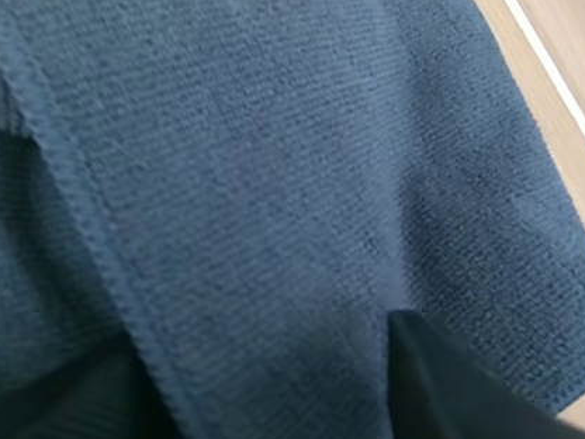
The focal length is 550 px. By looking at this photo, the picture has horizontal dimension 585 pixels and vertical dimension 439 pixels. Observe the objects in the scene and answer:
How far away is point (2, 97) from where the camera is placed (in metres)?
0.096

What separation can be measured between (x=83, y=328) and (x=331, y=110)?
0.206ft

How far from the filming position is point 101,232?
8.8 centimetres

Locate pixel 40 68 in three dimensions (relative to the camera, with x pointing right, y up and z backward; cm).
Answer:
(-3.9, 2.3, -8.7)

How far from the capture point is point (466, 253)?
0.125m

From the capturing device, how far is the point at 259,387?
9.5cm

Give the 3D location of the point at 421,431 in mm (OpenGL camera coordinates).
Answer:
(18, -29, -74)

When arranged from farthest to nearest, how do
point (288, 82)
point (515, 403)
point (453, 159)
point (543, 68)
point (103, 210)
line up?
point (543, 68)
point (453, 159)
point (288, 82)
point (103, 210)
point (515, 403)

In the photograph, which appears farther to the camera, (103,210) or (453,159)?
(453,159)

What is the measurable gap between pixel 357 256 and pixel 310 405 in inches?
1.22

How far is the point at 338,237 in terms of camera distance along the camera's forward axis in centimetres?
11.2

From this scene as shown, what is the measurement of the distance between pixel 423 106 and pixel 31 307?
0.305 ft

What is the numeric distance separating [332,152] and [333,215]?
13mm

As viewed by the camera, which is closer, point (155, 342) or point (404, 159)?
point (155, 342)

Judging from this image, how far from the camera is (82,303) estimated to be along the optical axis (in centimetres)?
10.1

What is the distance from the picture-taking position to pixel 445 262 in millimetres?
125

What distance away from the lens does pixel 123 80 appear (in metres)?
0.093

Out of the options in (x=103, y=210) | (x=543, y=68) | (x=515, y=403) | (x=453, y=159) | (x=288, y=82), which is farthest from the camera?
(x=543, y=68)

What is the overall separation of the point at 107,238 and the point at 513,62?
257 millimetres

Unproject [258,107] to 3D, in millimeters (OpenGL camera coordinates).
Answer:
(-6, 22, -105)

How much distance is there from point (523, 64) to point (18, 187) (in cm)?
26.6

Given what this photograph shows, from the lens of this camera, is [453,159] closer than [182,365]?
No

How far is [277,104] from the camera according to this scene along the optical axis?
0.107 m
